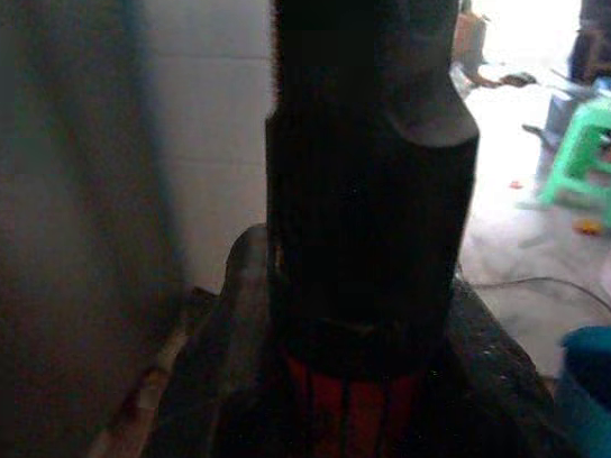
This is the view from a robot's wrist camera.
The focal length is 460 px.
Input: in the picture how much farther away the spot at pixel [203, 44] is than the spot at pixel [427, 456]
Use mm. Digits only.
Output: 829
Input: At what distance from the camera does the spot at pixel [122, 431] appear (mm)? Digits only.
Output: 969
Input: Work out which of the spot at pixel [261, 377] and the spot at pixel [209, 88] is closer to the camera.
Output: spot at pixel [261, 377]
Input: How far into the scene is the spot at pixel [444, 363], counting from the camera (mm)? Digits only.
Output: 63
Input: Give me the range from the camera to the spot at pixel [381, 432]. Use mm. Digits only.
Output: 66
